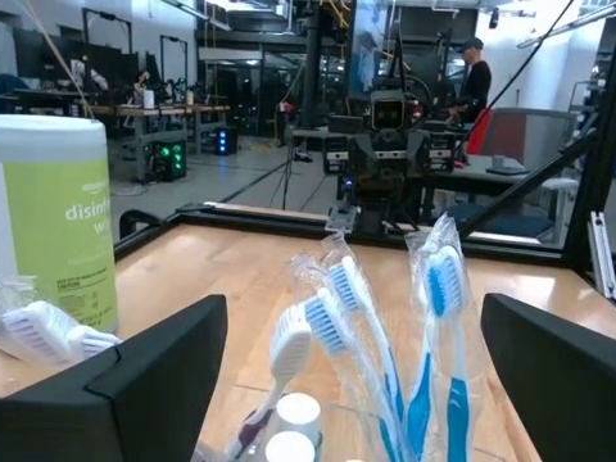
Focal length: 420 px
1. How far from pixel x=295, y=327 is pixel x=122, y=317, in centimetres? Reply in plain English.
Roughly 38.1 cm in a straight line.
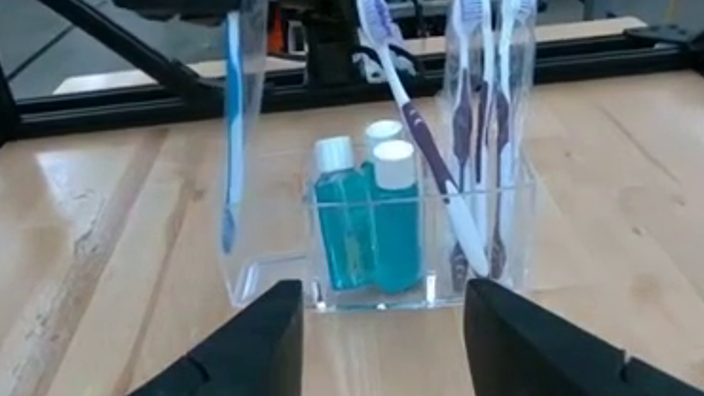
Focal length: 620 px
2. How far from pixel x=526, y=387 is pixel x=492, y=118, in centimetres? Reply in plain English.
Roughly 29.4 cm in a straight line.
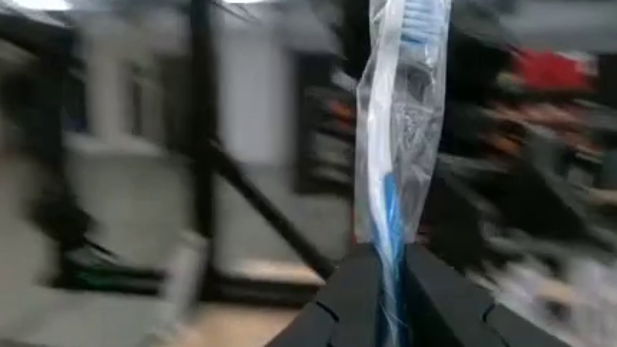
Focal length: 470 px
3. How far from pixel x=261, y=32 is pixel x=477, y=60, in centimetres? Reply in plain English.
Roughly 430.8 cm in a straight line.
